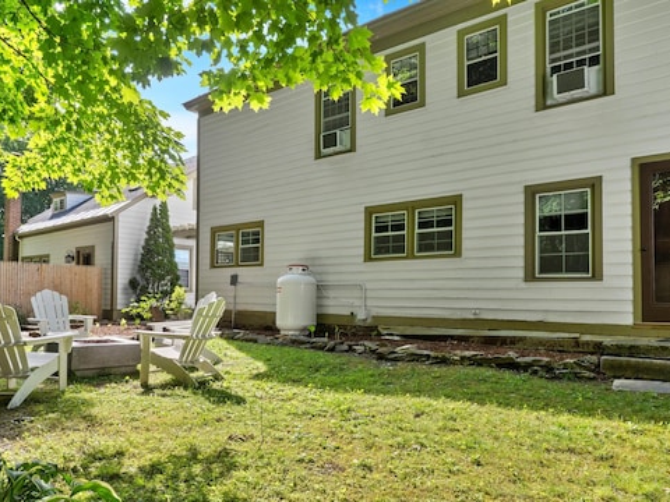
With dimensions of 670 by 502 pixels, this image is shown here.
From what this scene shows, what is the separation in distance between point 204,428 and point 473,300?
18.6ft

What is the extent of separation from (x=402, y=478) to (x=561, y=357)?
14.8ft

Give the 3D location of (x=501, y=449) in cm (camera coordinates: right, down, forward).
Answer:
(116, 139, 345)

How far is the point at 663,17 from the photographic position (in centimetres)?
700

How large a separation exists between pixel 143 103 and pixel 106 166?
1.19 m

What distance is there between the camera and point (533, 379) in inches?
231

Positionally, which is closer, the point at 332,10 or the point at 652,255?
the point at 332,10

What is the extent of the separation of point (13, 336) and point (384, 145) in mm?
7111

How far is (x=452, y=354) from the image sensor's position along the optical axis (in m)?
6.94

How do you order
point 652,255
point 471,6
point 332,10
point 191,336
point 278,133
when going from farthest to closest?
point 278,133
point 471,6
point 652,255
point 191,336
point 332,10

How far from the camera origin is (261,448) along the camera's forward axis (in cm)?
345

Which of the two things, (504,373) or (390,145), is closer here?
(504,373)

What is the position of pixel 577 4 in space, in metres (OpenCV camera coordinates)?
(3.78, -3.85, 7.75)

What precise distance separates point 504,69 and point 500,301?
3.90 metres

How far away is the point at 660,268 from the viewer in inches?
287

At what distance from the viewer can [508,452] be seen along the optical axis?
340 centimetres

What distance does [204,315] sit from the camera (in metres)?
5.67

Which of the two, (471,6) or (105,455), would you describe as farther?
(471,6)

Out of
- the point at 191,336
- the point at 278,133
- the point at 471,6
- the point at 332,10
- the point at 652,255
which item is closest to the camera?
the point at 332,10

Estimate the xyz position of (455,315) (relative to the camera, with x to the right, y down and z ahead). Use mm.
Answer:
(2091, 1125, 8558)

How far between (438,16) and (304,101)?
133 inches

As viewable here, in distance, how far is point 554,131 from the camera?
25.6ft

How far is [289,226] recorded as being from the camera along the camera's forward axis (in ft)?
36.3
